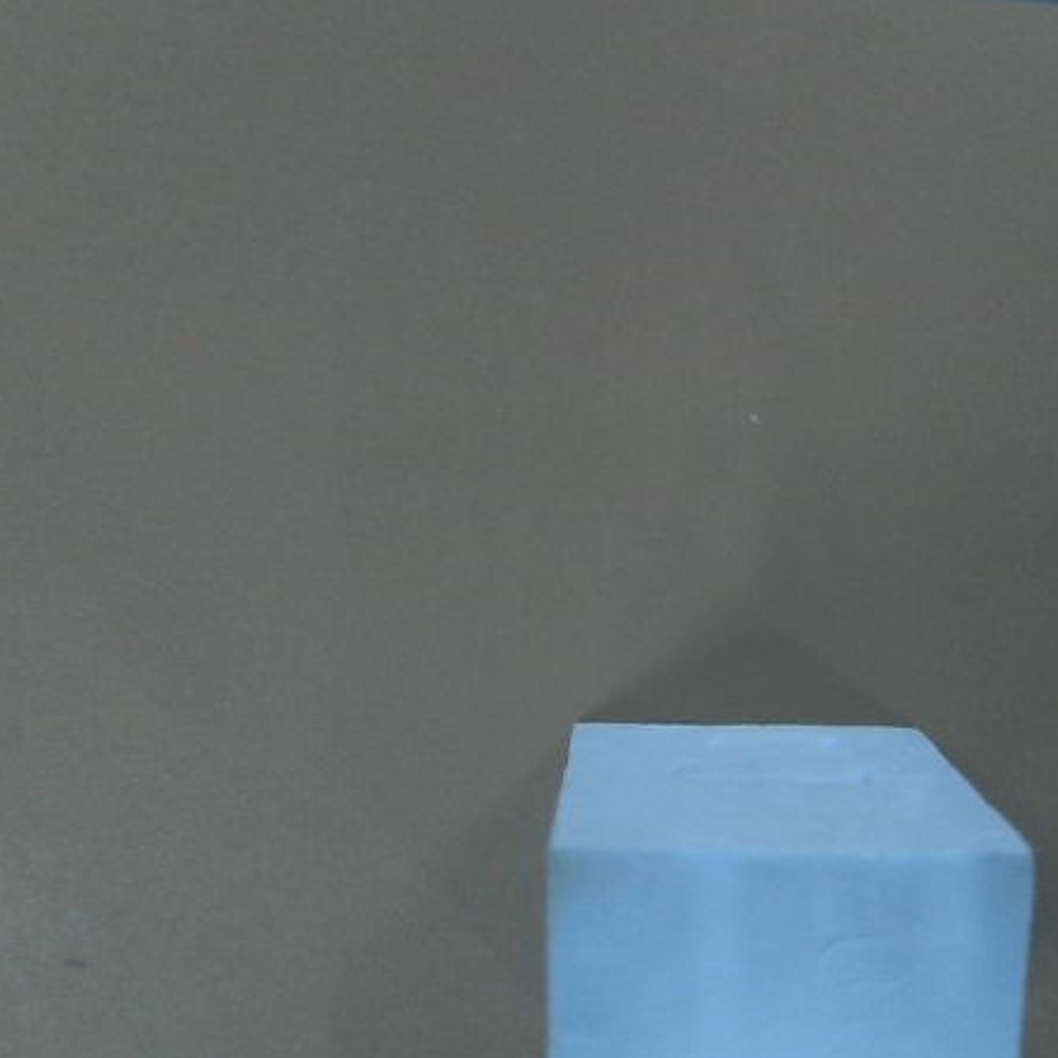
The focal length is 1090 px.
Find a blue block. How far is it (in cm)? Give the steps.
Pixel: (790, 908)
Opposite edges: (550, 907), (1030, 907)
Apparent size = 1030 - 550 = 480 px
Real size: about 6.2 cm
Distance = focal length * real size / apparent size = 1090 * 6.2 / 480 = 14.1 cm
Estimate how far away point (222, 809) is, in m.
0.199
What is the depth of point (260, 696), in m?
0.198
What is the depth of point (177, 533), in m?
0.195
